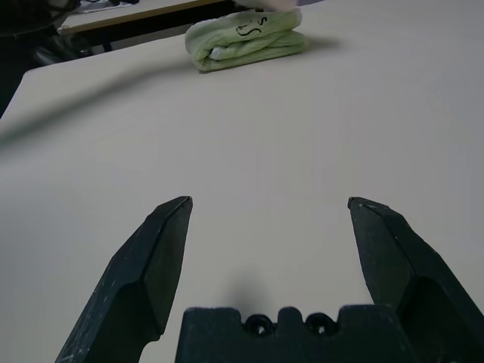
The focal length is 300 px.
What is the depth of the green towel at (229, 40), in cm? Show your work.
Physical size ≈ 16.0 cm
Edges: (187, 49), (295, 27)
Size in the image = √((295 - 187)² + (49 - 27)²) = 110 px
Distance = focal length · physical size / size in the image = 300 · 16.0 / 110 = 43.6 cm
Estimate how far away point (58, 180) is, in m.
0.260
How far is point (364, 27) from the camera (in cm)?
49.7
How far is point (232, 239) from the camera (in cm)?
18.3
